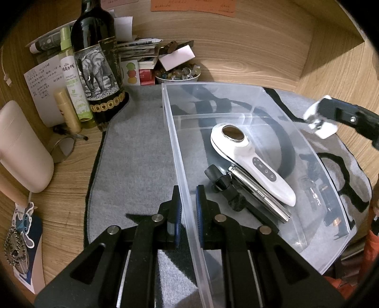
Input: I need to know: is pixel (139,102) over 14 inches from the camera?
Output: No
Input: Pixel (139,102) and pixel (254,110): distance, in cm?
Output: 21.5 centimetres
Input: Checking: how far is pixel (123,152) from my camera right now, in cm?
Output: 20.0 centimetres
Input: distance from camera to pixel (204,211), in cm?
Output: 8.6 centimetres
